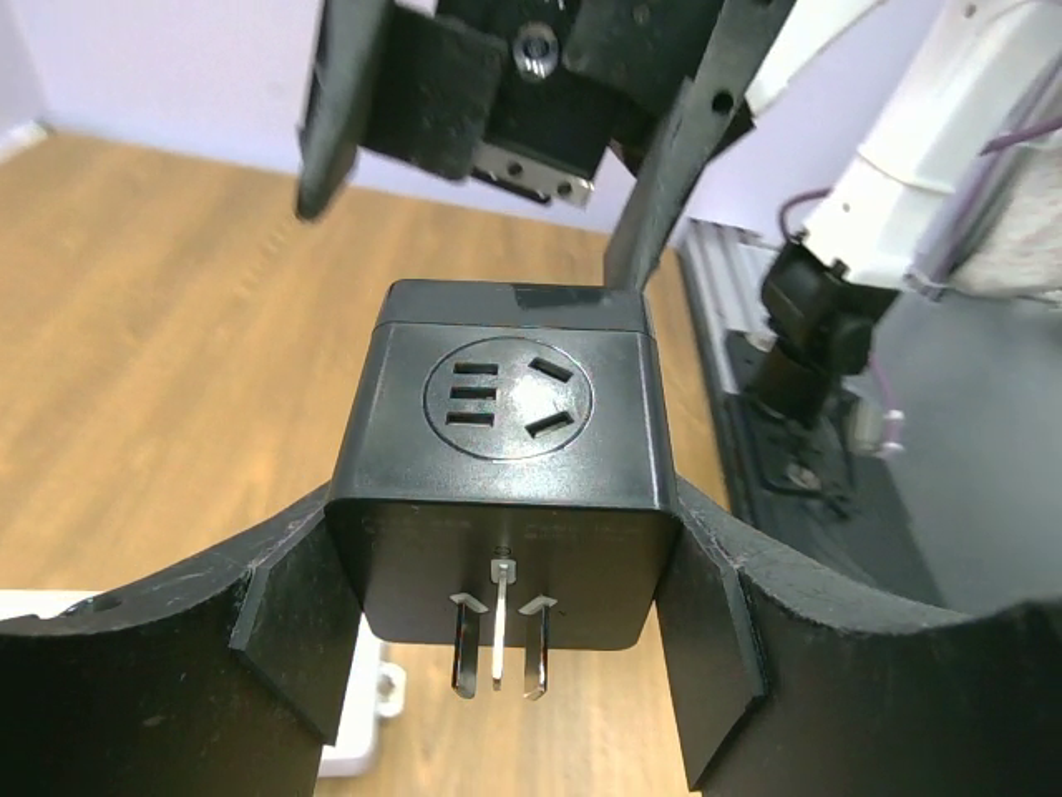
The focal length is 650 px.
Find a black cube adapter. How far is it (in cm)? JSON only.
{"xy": [503, 480], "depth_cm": 10.6}
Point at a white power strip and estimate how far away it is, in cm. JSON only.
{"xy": [374, 688], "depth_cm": 30.4}
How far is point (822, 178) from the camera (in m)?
0.736
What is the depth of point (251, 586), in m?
0.085
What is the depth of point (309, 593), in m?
0.104
